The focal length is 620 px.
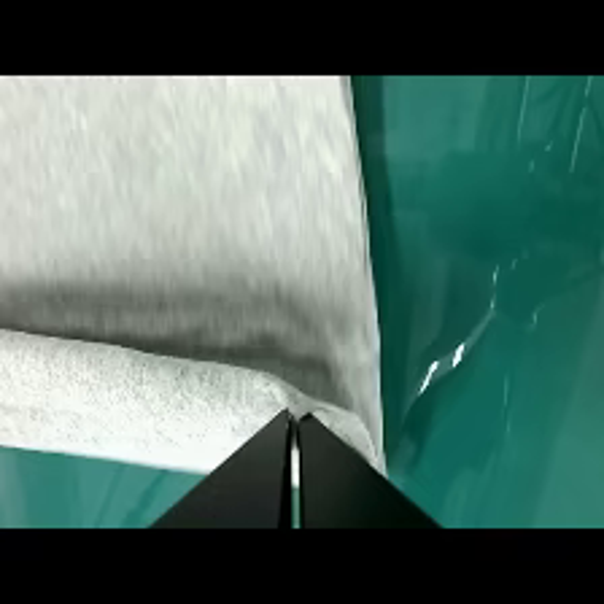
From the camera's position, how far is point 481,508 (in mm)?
257

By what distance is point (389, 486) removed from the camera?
0.118 m

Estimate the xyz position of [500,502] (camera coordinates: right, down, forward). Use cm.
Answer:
(9.7, 6.9, 25.4)

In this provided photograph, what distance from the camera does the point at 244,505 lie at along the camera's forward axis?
11.1 centimetres

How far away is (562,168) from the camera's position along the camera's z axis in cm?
20.3

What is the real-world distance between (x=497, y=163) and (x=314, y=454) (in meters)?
0.131

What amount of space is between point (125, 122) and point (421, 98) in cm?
10.8

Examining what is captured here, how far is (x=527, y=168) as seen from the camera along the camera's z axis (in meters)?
0.207

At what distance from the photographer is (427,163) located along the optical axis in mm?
216

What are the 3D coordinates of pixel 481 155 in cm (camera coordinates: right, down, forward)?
(7.4, -6.1, 21.0)

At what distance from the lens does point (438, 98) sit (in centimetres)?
20.9

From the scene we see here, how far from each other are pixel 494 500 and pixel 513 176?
130 millimetres

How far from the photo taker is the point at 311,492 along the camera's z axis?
12.6 cm

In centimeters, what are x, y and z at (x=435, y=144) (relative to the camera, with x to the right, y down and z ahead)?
(6.0, -6.6, 21.3)

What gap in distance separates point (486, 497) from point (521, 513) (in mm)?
15

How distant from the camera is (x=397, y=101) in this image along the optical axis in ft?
0.696
